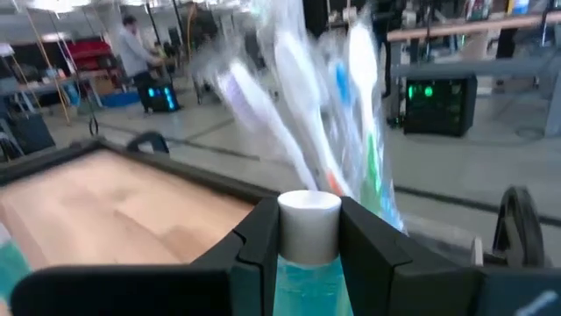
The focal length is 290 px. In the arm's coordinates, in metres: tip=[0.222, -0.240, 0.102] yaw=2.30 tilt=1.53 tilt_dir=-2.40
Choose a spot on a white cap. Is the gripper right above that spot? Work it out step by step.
White cap: pixel (310, 207)
Where the gripper would land: (308, 207)
Error right in the image ≈ 0.000 m
Error up in the image ≈ -0.016 m
Image right, in the arm's axes = (cos(yaw), sin(yaw)) = (cos(2.30), sin(2.30)) = (-0.666, 0.746)
Image up, in the arm's axes = (-sin(yaw), cos(yaw)) = (-0.746, -0.666)
Move = error right × image right + error up × image up = 0.000 × (-0.666, 0.746) + (-0.016) × (-0.746, -0.666) = (0.012, 0.011) m
Target = tip + move = (0.222, -0.240) + (0.012, 0.011) = (0.234, -0.229) m
Distance to move = √(0.012² + 0.011²) = 0.016 m
Lined up (within 0.02 m)? 0.016 < 0.02, so yes
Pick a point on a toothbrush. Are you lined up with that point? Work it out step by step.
Toothbrush: pixel (250, 101)
Where the gripper would land: (308, 207)
Error right in the image ≈ -0.019 m
Error up in the image ≈ 0.039 m
Image right, in the arm's axes = (cos(yaw), sin(yaw)) = (cos(2.30), sin(2.30)) = (-0.666, 0.746)
Image up, in the arm's axes = (-sin(yaw), cos(yaw)) = (-0.746, -0.666)
Move = error right × image right + error up × image up = -0.019 × (-0.666, 0.746) + 0.039 × (-0.746, -0.666) = (-0.016, -0.040) m
Target = tip + move = (0.222, -0.240) + (-0.016, -0.040) = (0.206, -0.280) m
Distance to move = √((-0.016)² + (-0.040)²) = 0.043 m
Lined up (within 0.02 m)? 0.043 ≥ 0.02, so no
